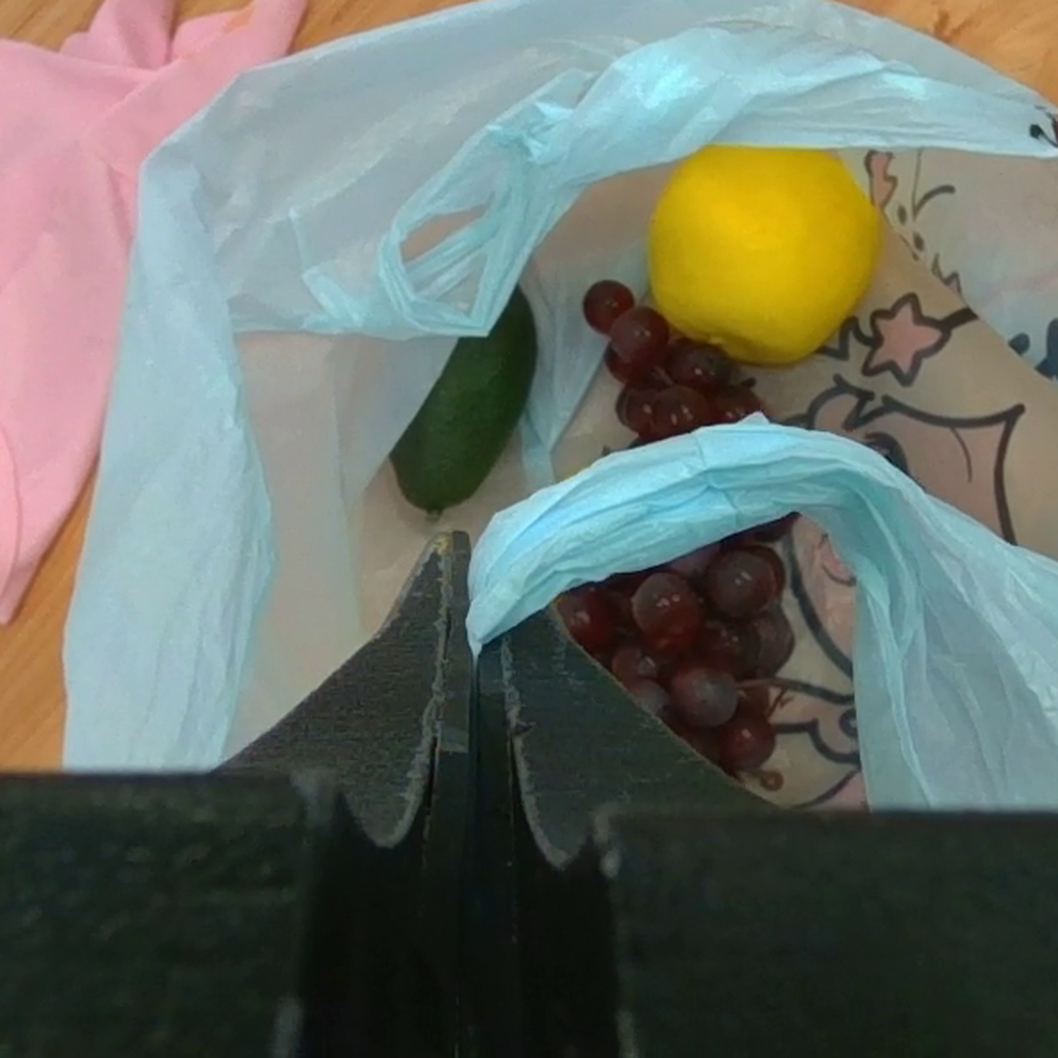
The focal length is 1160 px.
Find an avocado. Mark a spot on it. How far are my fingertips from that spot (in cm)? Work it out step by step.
Where the fingertips would meet: at (478, 575), depth ≈ 14.9 cm
Avocado: at (462, 421), depth ≈ 41.7 cm
Forward = object depth − fingertip depth = 41.7 − 14.9 = 26.8 cm
Right of the fingertips ≈ -0.7 cm
Down from the fingertips ≈ -2.1 cm
Distance = √(forward² + right² + down²) = √(26.8² + (-0.7)² + (-2.1)²) = 26.9 cm
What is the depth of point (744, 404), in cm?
40.2
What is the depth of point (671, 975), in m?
0.03
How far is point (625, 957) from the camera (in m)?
0.03
